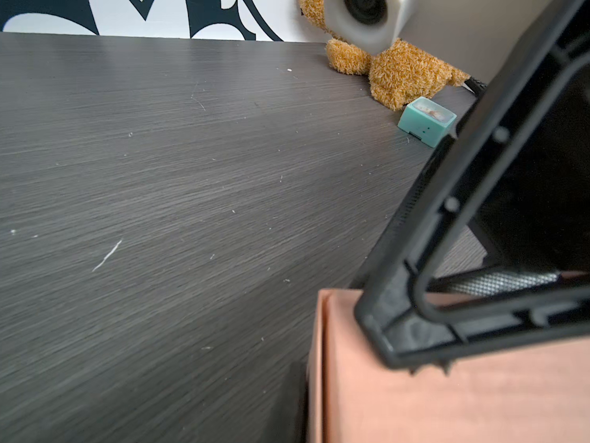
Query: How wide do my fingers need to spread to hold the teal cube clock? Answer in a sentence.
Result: In reality, the teal cube clock is 0.063 m wide.
